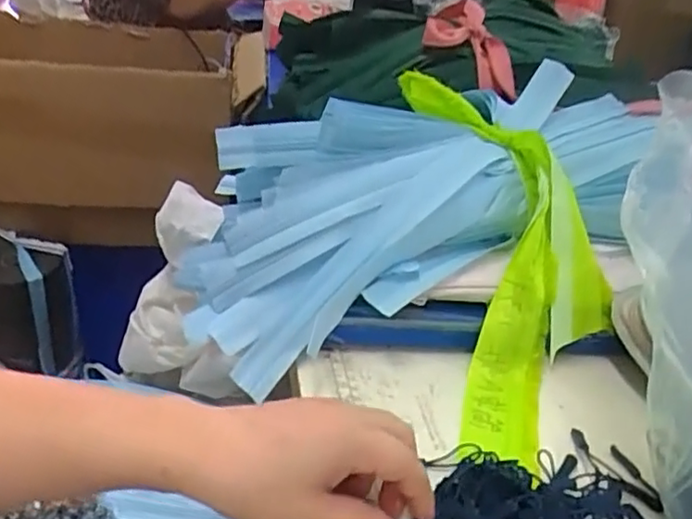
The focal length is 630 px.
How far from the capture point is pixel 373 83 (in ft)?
2.246

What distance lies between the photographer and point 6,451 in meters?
0.311

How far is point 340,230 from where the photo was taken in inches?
18.74

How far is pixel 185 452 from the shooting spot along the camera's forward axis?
0.318 meters

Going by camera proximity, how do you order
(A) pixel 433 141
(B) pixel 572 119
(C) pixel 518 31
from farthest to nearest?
(C) pixel 518 31
(B) pixel 572 119
(A) pixel 433 141

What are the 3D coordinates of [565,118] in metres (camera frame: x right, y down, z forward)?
(0.211, -0.136, 0.604)

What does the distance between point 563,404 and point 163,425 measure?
295 mm

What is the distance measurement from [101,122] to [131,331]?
1.160ft

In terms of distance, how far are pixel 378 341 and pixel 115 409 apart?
22.4 cm

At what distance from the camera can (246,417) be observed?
33.5 cm

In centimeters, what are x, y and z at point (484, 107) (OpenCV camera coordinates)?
(13.4, -14.7, 61.1)

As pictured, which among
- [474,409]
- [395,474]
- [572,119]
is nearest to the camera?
[395,474]

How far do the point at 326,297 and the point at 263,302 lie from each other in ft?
0.155

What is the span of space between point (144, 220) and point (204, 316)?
0.491 m

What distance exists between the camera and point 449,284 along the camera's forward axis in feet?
1.648

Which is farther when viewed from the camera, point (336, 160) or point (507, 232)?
point (507, 232)

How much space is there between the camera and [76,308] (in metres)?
0.991

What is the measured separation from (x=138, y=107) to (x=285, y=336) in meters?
0.512

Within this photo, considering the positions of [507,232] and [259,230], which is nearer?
[259,230]

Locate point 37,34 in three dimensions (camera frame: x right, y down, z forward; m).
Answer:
(-0.576, -0.420, 1.177)

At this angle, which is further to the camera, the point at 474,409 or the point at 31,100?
the point at 31,100

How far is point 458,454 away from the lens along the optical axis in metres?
0.416

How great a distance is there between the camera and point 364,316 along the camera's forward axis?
485mm
